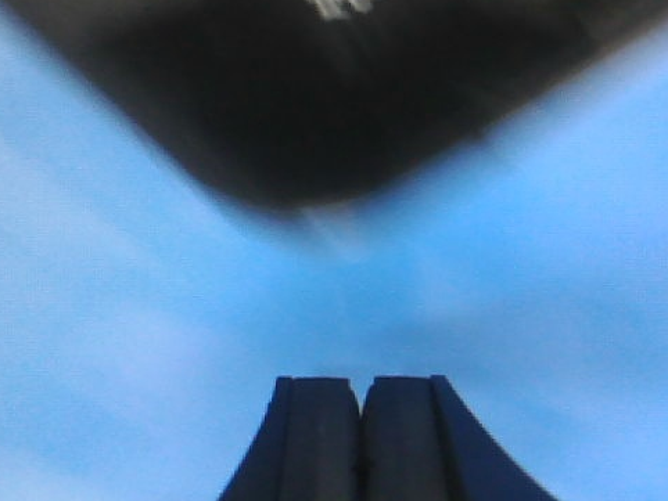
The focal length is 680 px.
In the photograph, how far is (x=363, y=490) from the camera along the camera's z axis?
0.08 metres

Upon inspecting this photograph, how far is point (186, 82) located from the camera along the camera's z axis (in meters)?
0.17

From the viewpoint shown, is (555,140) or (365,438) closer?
(365,438)

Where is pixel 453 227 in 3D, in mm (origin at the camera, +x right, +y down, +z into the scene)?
(31, -6, 178)

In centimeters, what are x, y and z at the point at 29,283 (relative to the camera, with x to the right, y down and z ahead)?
(-8.0, 0.9, 18.6)

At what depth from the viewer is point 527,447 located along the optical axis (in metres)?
0.20

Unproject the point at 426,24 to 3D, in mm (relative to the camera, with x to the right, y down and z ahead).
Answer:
(23, -57, 171)

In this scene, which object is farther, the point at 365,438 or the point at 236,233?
the point at 236,233

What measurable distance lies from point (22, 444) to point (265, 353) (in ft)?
0.25

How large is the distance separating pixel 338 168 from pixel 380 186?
1.2 centimetres

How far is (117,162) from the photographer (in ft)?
0.57

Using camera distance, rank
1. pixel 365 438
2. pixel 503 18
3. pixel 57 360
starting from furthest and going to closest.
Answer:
pixel 57 360, pixel 503 18, pixel 365 438

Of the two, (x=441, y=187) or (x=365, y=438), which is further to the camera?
(x=441, y=187)

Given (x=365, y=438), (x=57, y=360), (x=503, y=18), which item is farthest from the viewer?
(x=57, y=360)

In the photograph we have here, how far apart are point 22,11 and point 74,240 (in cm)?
5.6

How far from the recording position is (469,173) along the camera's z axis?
0.17 m

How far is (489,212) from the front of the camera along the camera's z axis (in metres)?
0.18

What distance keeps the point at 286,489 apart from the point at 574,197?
121 mm

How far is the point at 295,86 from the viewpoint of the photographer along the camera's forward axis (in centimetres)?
17.6

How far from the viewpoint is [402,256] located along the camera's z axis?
0.596 feet

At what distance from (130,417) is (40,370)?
2.8 centimetres

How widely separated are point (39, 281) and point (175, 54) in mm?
71

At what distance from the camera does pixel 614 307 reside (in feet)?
0.60
